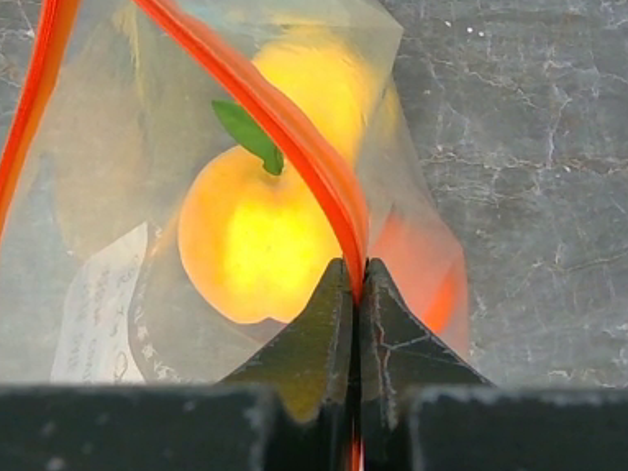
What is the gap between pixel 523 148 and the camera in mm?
374

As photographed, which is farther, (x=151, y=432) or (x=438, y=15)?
(x=438, y=15)

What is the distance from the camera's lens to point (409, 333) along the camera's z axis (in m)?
0.099

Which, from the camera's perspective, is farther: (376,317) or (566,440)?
(376,317)

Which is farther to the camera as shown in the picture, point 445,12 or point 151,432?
point 445,12

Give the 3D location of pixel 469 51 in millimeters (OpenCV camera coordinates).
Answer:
(93, -109, 368)

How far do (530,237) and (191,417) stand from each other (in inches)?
14.59

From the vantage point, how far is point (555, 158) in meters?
0.375

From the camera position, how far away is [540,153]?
374 mm

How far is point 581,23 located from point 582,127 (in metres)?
0.063

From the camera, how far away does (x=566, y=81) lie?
37.0cm

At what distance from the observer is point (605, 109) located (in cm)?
37.2

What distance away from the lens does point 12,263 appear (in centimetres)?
37.9

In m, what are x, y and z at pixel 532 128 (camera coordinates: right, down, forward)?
(0.131, -0.064, 0.373)

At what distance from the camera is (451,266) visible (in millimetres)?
378

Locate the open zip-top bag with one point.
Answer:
[318, 28]

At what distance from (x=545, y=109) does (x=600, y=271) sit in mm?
105
